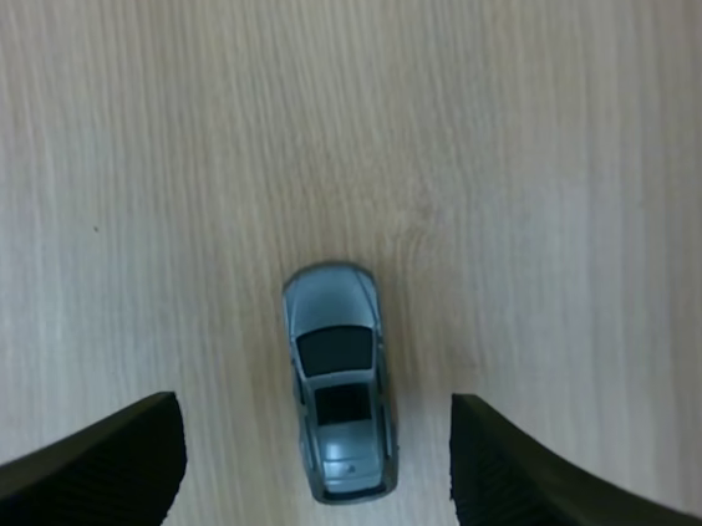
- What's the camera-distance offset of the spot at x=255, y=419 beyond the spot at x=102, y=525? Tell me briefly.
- Around 63 mm, I think.
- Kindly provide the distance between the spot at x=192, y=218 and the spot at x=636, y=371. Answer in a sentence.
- That's roughly 139 mm.
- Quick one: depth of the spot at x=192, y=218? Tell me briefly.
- Looks like 144 mm.
